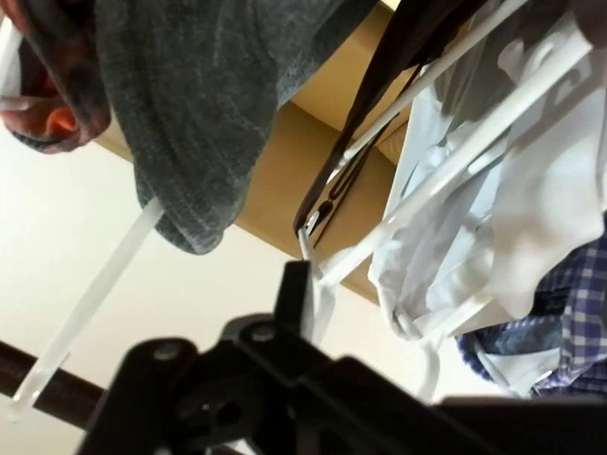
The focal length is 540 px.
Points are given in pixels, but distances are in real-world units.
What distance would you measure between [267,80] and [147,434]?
0.143 meters

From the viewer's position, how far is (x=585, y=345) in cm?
23.5

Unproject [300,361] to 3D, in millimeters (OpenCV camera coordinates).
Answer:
(0, 26, 105)

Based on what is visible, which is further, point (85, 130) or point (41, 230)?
point (41, 230)

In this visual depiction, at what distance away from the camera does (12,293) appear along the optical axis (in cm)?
182.7

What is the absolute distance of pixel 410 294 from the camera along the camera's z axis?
0.315 meters

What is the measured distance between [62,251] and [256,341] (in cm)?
193.9

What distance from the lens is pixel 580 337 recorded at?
0.769 feet

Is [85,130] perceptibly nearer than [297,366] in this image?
No

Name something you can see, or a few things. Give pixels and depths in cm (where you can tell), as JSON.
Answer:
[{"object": "dark grey shirt", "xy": [193, 92], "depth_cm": 20.8}, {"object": "brown dress", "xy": [421, 16]}, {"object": "white plastic hanger", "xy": [447, 173]}]

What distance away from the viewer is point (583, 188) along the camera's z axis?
199mm

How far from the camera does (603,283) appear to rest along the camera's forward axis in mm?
236

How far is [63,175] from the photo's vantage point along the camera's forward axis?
193.3cm

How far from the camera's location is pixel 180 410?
102mm

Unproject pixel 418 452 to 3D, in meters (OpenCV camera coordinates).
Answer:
(0.016, 0.031, 0.073)

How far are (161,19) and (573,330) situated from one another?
8.43 inches

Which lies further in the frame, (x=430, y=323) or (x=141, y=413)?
(x=430, y=323)

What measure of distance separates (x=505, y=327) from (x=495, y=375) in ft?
0.092
